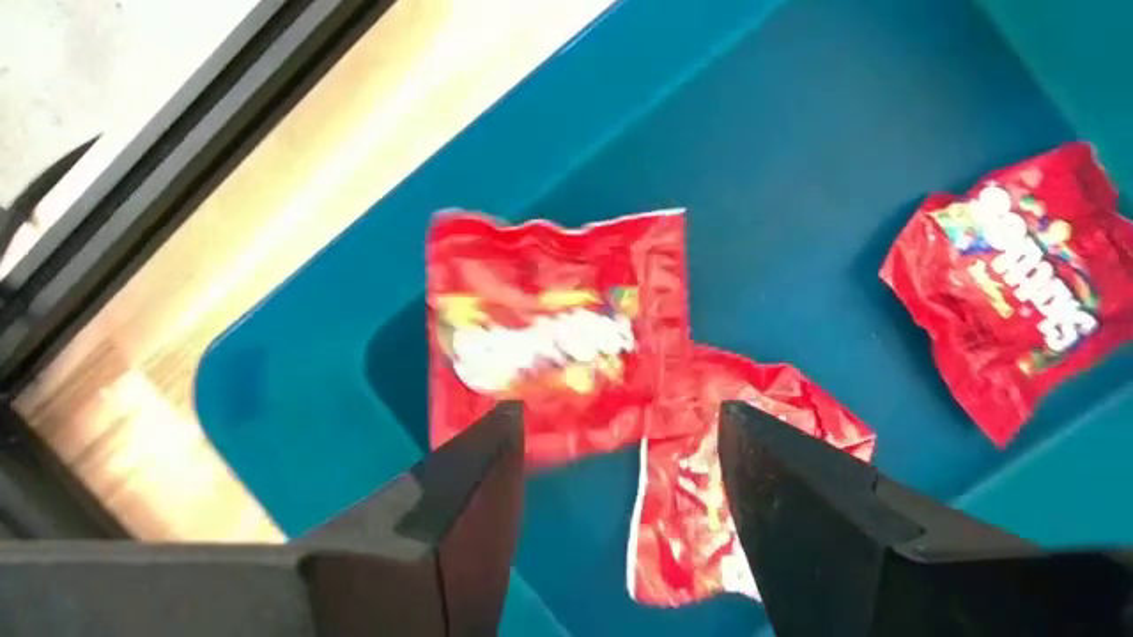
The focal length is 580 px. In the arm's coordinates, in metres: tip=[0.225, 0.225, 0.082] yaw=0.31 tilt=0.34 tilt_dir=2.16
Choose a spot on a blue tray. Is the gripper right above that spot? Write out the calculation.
Blue tray: at (850, 107)
Where the gripper would land: (627, 374)
Gap right in the picture: about 0.070 m
Gap up in the picture: about 0.086 m
Picture right, in the arm's axes = (cos(yaw), sin(yaw)) = (cos(0.31), sin(0.31)) = (0.952, 0.305)
Picture up, in the arm's axes = (-sin(yaw), cos(yaw)) = (-0.305, 0.952)
Move = gap right * picture right + gap up * picture up = 0.070 * (0.952, 0.305) + 0.086 * (-0.305, 0.952) = (0.040, 0.103) m
Goal = tip + move = (0.225, 0.225) + (0.040, 0.103) = (0.265, 0.328) m
Length of the move = sqrt(0.040^2 + 0.103^2) = 0.110 m
Lined up (within 0.02 m)? 0.110 >= 0.02, so no
